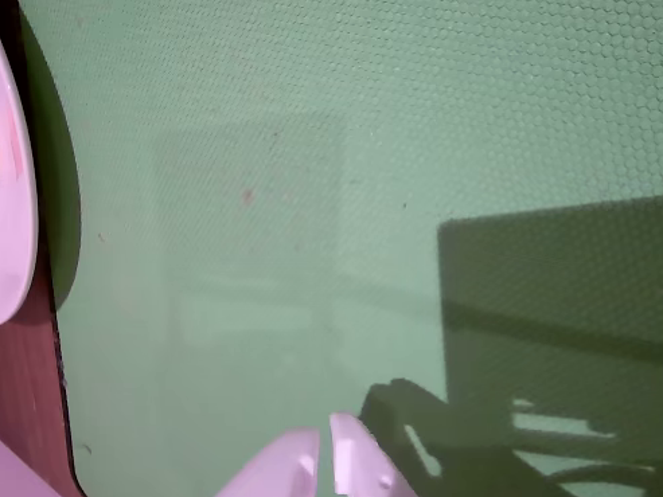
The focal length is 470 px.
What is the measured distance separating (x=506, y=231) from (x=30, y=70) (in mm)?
181

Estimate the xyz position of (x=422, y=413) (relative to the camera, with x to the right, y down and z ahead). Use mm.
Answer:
(24, 43, 126)

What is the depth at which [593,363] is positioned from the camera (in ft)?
0.338

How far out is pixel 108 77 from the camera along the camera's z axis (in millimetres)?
152

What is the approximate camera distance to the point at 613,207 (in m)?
0.094

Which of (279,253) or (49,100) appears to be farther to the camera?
(49,100)

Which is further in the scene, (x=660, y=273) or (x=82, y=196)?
(x=82, y=196)

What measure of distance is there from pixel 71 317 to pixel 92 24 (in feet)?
0.425

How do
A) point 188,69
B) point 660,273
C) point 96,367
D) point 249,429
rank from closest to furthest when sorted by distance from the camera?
1. point 660,273
2. point 188,69
3. point 249,429
4. point 96,367

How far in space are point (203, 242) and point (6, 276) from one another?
0.380 feet

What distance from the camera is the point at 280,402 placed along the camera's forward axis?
0.497ft

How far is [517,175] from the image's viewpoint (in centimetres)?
10.1

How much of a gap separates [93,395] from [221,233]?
135 millimetres

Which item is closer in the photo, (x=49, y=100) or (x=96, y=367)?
(x=49, y=100)

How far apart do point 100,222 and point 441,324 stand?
13.5 centimetres

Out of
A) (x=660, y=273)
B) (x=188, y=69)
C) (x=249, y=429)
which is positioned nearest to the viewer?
(x=660, y=273)

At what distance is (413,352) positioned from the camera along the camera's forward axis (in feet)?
0.402

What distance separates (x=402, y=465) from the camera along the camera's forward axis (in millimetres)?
133

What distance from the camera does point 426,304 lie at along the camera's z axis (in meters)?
0.117

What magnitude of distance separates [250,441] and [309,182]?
9.9cm

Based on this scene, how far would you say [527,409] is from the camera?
112 mm

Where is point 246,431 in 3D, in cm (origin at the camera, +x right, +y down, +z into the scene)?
(-3.0, 6.6, 16.4)

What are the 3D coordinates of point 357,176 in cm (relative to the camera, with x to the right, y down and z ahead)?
(0.6, -1.8, 11.8)
